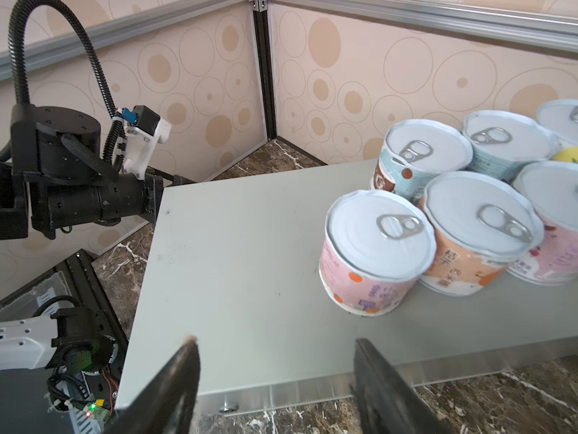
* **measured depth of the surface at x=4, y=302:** 573 millimeters
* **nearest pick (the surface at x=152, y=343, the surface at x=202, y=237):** the surface at x=152, y=343
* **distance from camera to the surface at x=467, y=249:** 168 millimeters
